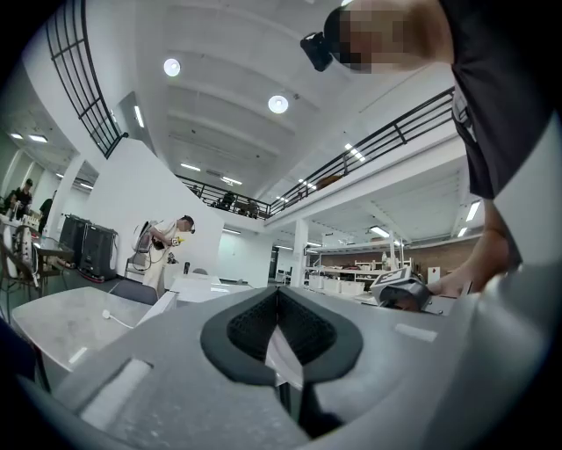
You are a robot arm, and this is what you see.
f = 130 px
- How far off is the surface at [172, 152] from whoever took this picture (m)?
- Approximately 5.212 metres.
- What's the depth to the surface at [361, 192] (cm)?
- Approximately 208.3 centimetres.
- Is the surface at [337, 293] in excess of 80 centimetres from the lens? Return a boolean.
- True
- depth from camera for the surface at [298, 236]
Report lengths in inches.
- Approximately 128.0 inches.
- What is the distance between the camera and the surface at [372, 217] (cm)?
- Approximately 330.8 centimetres.
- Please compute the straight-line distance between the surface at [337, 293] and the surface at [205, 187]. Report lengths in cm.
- Approximately 542.7 centimetres.
